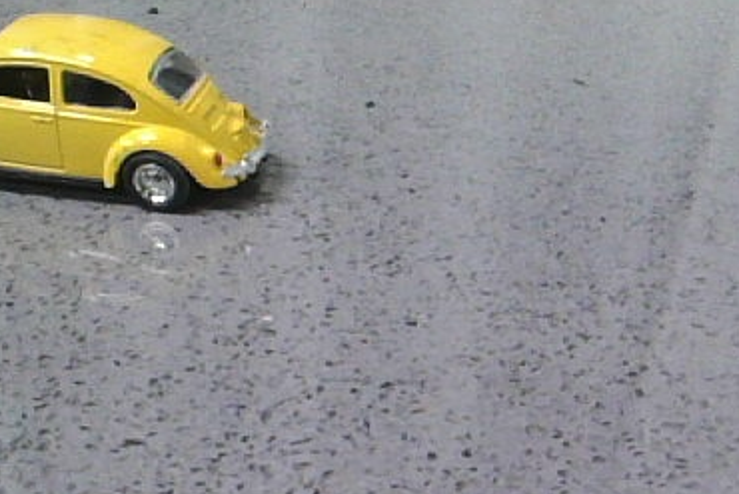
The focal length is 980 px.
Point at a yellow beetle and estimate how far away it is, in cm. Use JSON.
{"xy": [58, 109], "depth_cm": 26.3}
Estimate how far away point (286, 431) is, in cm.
20.6
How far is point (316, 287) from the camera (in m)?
0.253
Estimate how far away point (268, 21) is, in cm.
41.5
